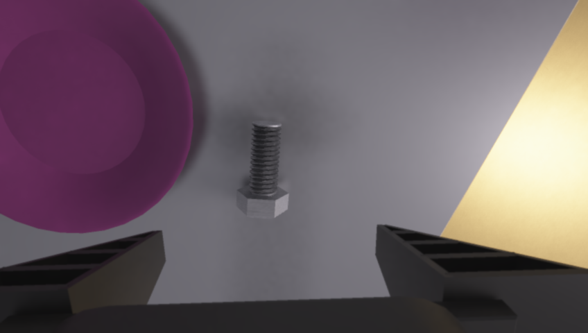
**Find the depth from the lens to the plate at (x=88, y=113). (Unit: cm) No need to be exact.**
It's about 22 centimeters away.

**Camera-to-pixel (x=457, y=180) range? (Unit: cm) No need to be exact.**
Roughly 25 centimeters from the viewpoint.

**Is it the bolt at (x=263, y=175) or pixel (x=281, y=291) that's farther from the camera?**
I think pixel (x=281, y=291).

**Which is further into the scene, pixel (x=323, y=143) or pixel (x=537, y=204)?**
The farther one is pixel (x=537, y=204).

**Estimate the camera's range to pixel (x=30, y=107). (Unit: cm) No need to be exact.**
Depth: 22 centimeters.

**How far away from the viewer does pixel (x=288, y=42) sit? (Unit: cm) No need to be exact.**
I'd estimate 22 centimeters.

